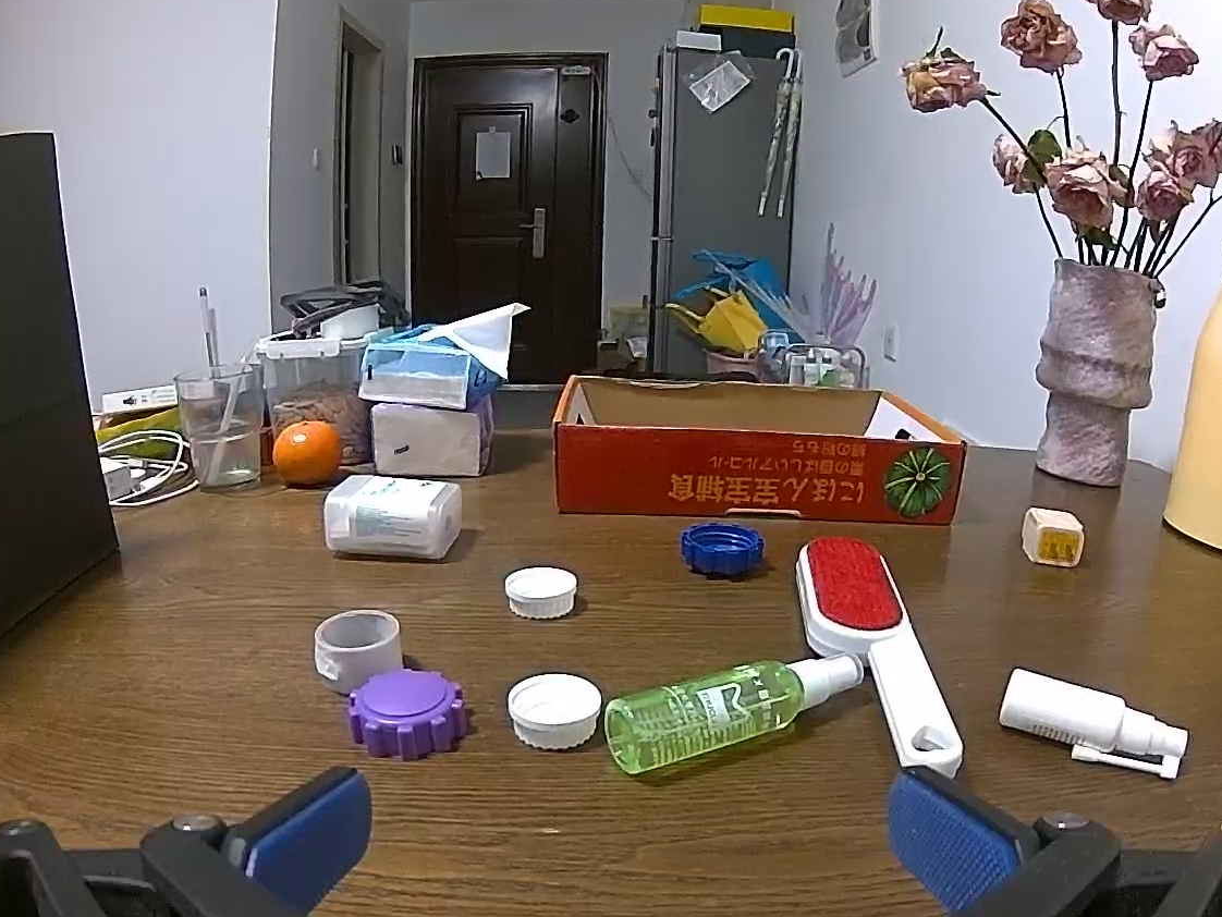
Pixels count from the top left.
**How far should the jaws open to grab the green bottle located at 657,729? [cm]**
3.1 cm, roughly.

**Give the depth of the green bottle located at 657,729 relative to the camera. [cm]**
Roughly 32.5 cm from the viewpoint.

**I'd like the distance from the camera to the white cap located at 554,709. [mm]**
Maybe 354 mm.

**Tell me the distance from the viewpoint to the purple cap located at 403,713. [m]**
It's 0.339 m away.

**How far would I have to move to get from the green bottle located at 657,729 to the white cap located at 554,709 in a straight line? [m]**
~0.052 m

